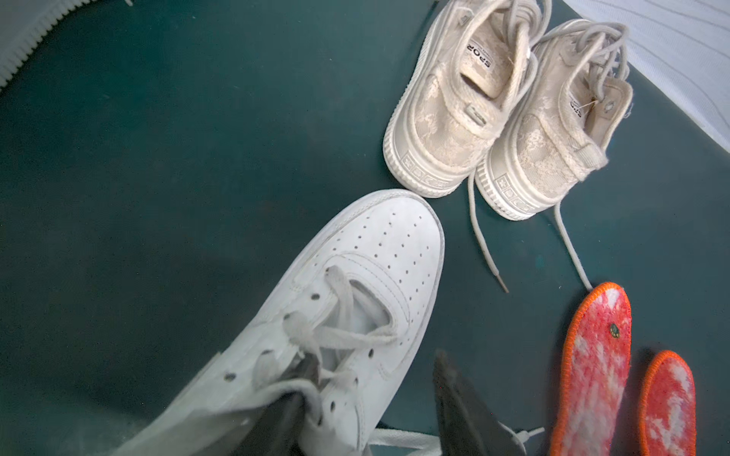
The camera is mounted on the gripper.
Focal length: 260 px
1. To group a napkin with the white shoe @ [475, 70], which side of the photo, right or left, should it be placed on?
right
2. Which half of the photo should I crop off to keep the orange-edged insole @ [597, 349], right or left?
left
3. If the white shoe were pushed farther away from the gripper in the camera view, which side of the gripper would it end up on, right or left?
right
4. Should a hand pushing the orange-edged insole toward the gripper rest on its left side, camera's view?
no
